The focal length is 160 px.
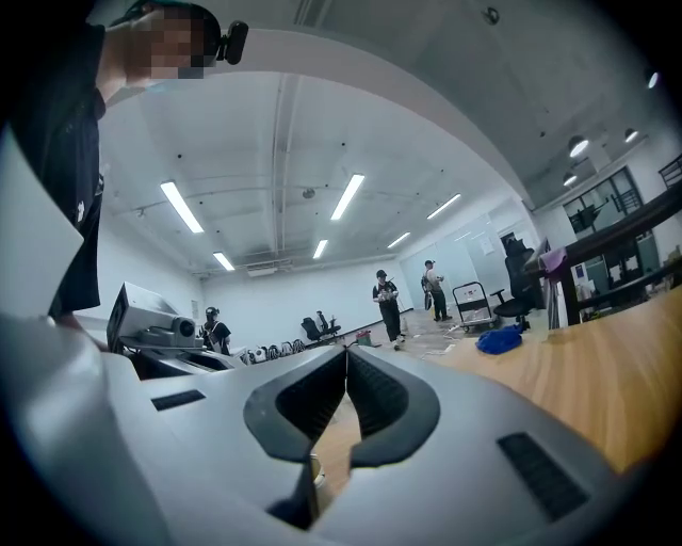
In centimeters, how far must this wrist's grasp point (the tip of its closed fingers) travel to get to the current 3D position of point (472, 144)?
208.2

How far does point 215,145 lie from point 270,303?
4.78 m

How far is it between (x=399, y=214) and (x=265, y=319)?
5915 mm

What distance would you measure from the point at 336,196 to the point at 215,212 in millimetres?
2738

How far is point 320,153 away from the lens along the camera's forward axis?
250.3cm

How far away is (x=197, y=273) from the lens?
396.9 cm

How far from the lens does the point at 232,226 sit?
3295 millimetres

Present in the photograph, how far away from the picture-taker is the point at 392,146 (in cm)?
272.4

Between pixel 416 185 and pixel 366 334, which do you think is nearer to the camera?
pixel 366 334

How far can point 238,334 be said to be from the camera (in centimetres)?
452.3

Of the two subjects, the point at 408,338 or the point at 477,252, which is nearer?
the point at 408,338

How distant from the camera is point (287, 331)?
5115mm

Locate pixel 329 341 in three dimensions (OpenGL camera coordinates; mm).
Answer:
(-550, -2570, -5219)

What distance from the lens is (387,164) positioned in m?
3.17

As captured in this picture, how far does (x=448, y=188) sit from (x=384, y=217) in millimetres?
2362

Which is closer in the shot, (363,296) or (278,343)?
(278,343)

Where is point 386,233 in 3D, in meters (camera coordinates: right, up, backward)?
(1.693, 1.433, -6.527)

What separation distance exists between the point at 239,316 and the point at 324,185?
4.87m

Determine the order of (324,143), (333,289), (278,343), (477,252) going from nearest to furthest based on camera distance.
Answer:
(324,143), (477,252), (278,343), (333,289)

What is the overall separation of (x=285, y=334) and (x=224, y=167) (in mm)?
4967

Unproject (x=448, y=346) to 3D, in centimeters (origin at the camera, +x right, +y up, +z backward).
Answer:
(164.9, -127.3, -218.4)

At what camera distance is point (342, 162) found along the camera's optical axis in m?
2.85

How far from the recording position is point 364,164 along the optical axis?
10.014ft

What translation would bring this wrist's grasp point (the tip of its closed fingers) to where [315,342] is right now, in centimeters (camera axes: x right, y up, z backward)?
(-103.2, -258.3, -513.3)

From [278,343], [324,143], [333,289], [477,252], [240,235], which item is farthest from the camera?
[333,289]

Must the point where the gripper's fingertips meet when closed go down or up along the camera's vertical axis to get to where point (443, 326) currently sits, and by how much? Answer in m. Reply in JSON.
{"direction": "down", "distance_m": 1.291}

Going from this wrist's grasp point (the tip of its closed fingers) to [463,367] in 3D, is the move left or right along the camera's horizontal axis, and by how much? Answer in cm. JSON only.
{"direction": "right", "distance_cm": 44.9}
